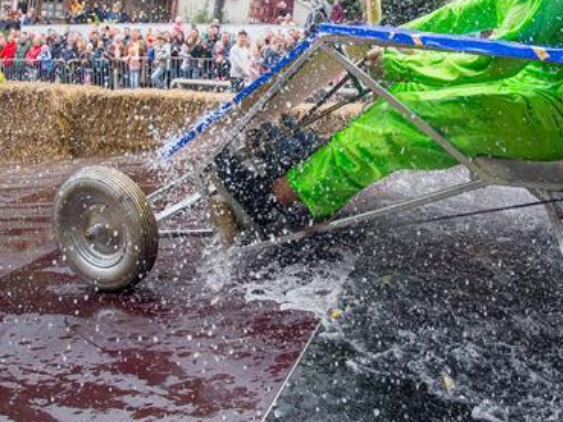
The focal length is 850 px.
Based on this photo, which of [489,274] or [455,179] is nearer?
[489,274]

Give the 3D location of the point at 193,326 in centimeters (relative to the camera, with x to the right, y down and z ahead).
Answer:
(-36, 48, 362)

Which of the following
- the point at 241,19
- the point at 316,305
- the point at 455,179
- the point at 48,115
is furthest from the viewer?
the point at 241,19

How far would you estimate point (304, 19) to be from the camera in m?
31.0

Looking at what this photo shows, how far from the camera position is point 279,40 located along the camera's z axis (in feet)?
61.0

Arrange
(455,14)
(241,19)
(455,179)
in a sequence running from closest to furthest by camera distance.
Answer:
(455,14) → (455,179) → (241,19)

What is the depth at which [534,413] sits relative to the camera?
3.06 m

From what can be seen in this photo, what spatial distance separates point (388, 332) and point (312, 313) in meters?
0.35

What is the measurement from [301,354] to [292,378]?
163 millimetres

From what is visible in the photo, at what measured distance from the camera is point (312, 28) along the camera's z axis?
143 inches

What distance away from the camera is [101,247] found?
4038mm

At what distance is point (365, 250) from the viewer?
4.23 metres

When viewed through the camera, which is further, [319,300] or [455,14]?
[455,14]

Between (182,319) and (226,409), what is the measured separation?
71 centimetres

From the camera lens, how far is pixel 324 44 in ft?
11.7

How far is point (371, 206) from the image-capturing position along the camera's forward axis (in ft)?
15.1

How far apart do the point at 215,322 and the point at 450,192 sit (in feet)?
3.74

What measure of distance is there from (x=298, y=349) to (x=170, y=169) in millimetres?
2863

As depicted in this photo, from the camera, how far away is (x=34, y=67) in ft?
66.8

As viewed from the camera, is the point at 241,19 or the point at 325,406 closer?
the point at 325,406

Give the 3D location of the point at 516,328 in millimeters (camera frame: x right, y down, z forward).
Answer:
(993, 495, 3544)

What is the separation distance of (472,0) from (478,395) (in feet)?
7.14

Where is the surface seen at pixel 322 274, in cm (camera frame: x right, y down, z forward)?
(20, 29, 396)
